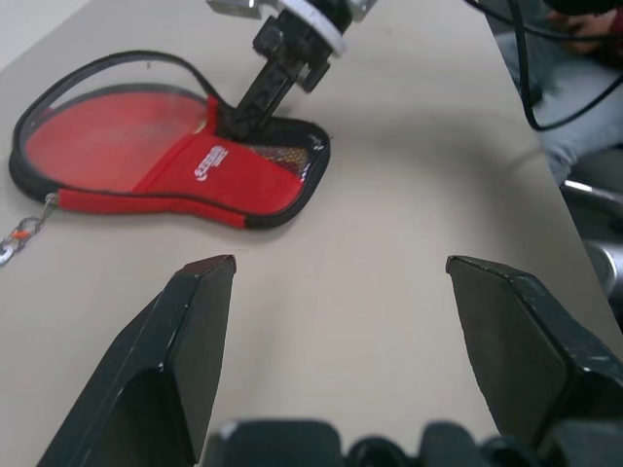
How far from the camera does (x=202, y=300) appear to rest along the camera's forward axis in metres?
0.075

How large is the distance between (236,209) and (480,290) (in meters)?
0.200

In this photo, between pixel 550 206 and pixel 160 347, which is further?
pixel 550 206

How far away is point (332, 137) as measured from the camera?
0.340m

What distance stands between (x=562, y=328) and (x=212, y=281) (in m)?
0.067

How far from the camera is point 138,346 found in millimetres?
61

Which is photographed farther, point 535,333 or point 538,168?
point 538,168

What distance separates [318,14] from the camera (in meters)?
0.253

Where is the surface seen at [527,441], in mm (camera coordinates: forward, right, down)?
(67, 38, 36)

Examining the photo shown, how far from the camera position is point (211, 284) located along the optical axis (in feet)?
0.269

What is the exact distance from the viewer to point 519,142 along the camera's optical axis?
35.1 centimetres

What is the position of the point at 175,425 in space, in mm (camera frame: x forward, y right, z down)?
(63, -23, 32)

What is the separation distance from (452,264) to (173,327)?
76 millimetres

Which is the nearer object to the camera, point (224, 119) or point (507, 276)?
point (507, 276)

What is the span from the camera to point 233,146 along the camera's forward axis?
30.2cm

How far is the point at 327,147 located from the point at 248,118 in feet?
0.218

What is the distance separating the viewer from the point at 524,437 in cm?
6.8

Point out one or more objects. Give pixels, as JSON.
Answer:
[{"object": "table tennis paddle", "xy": [113, 136]}]
